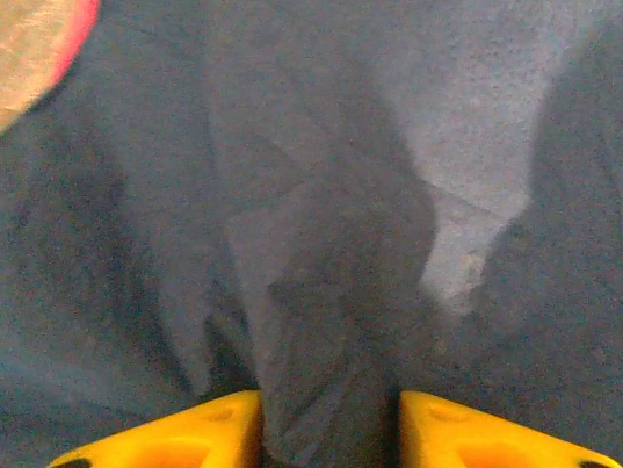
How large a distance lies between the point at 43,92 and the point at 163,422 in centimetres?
15.0

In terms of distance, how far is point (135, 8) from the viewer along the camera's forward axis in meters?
0.165

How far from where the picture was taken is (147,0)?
165mm

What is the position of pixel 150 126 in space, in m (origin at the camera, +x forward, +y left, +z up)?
(0.151, 0.053, 0.035)

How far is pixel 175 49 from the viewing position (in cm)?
15.7

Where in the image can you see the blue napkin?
(305,200)

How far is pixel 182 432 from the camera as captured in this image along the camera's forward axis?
0.073 m

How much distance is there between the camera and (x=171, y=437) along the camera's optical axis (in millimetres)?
72

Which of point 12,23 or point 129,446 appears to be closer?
point 129,446

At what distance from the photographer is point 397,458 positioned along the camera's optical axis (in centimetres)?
9.3

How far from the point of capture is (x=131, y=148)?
14.9 centimetres

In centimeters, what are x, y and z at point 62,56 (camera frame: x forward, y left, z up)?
(17.6, 9.4, 6.7)

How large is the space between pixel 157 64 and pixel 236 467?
13.7cm

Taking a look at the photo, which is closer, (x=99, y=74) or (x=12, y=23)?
(x=99, y=74)

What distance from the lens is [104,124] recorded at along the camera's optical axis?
15.3 cm

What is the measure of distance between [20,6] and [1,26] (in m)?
0.011

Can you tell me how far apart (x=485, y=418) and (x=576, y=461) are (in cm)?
1.5
